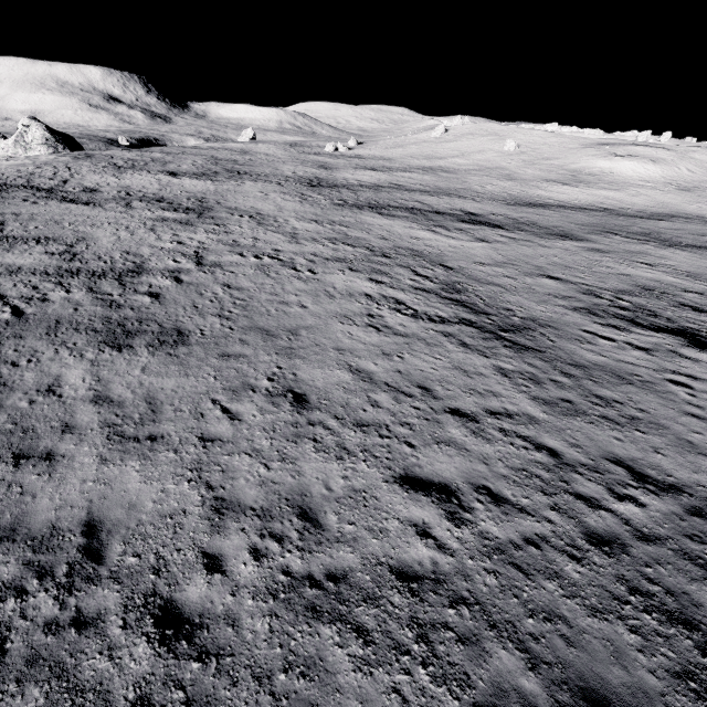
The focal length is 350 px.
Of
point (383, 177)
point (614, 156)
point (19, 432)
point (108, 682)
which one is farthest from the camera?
point (614, 156)

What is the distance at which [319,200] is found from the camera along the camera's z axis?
3934 centimetres

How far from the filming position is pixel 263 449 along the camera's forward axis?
904 centimetres

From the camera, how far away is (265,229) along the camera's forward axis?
27516 millimetres

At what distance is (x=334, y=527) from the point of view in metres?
7.33

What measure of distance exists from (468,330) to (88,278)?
1839cm

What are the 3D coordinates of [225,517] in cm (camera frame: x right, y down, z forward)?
(-267, 343, 739)

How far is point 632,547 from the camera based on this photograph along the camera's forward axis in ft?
23.8

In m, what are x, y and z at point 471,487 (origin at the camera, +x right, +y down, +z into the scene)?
(2.78, 3.17, 8.36)

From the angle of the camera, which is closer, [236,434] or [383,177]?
[236,434]

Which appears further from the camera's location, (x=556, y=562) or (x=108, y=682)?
(x=556, y=562)

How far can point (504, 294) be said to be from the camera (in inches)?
757

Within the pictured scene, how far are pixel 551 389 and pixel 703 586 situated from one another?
6.28 metres

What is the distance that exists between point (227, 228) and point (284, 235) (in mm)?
4701

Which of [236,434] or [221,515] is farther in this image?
[236,434]

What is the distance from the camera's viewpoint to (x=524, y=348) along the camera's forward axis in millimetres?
14375

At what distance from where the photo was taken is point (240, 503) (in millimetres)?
7699

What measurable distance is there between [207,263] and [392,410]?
15.3 m

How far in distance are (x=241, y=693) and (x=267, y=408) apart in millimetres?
6314

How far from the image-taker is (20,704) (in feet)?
15.9

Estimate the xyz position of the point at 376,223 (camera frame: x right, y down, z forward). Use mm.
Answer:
(2020, -11578, 31531)

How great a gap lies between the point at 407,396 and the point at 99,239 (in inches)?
912

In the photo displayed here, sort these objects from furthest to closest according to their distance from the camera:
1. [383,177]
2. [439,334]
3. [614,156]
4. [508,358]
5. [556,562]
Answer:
[614,156], [383,177], [439,334], [508,358], [556,562]
